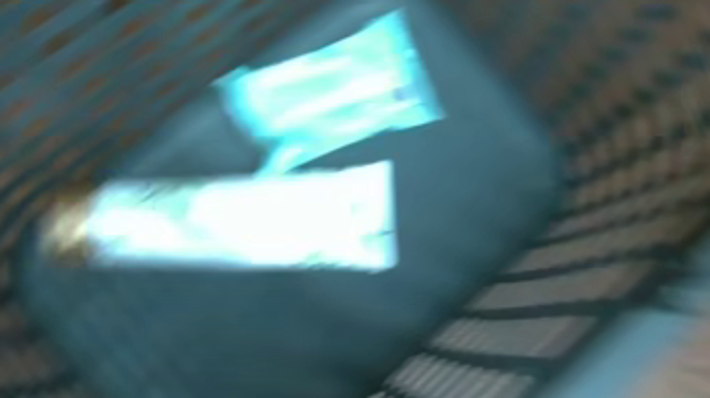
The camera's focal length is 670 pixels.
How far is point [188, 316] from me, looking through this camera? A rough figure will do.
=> approximately 45 centimeters
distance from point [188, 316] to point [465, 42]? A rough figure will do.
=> approximately 28 centimeters
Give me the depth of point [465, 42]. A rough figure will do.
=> approximately 50 centimeters
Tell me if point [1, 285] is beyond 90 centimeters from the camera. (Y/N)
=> N
